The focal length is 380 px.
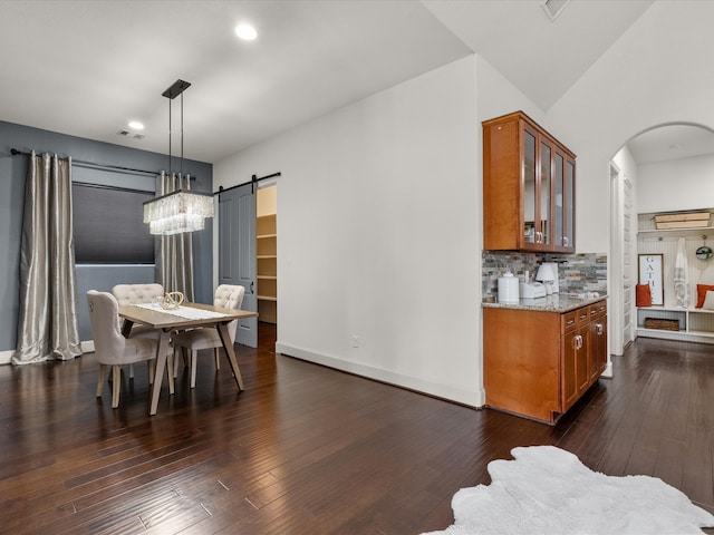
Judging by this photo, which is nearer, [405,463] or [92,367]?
[405,463]

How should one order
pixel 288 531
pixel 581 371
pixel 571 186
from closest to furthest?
pixel 288 531 < pixel 581 371 < pixel 571 186

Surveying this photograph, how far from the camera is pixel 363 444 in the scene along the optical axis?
2.52 m

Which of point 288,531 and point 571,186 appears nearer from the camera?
point 288,531

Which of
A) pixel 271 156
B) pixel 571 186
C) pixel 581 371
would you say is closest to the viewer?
pixel 581 371

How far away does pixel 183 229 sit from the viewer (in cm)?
387

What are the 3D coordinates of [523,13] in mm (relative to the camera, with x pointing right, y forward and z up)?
(1252, 2881, 1906)

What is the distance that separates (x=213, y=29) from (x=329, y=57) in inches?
36.4

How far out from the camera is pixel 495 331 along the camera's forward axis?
10.2 feet

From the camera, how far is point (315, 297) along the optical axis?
463cm

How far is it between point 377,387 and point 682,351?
4449 mm

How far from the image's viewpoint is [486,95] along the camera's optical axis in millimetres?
3277

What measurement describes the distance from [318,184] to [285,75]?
1.30 metres

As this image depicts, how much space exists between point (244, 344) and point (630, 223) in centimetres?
606

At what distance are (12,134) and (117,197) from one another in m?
1.32

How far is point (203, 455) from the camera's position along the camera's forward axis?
2393 millimetres

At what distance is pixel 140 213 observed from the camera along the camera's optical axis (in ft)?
19.1

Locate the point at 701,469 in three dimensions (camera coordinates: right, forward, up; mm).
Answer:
(1973, 2199, -1161)

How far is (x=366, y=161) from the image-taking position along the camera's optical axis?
402cm

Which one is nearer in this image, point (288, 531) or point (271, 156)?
point (288, 531)

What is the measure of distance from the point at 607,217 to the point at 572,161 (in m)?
0.69

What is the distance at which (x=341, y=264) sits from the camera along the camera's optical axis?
4.30 meters

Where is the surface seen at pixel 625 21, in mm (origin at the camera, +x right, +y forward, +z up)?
(2543, 3637, 2332)
